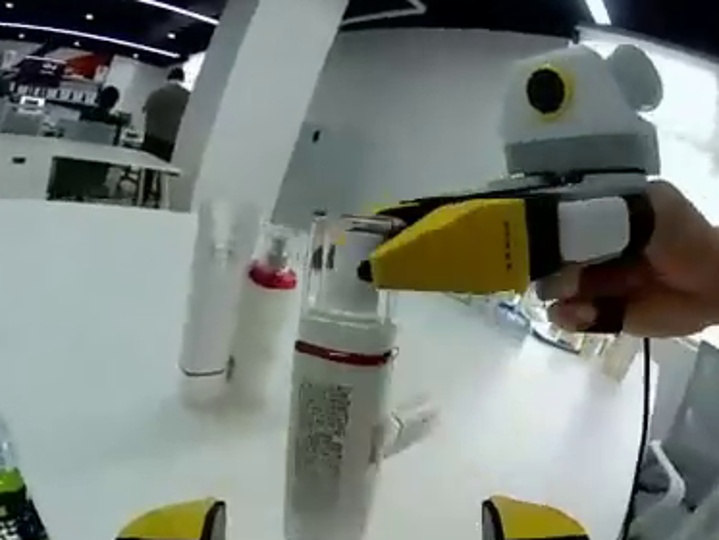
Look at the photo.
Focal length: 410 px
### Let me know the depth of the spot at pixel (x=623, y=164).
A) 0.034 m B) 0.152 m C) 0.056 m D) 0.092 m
B

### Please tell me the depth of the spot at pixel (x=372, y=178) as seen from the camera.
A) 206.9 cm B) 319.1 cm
B

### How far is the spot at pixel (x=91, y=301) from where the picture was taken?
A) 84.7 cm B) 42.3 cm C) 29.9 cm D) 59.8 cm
B

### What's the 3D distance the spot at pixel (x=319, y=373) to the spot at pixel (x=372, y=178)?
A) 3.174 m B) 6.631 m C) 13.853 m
A

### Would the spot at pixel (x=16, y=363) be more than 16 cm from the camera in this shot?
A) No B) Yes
B

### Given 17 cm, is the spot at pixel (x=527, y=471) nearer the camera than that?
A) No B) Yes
A

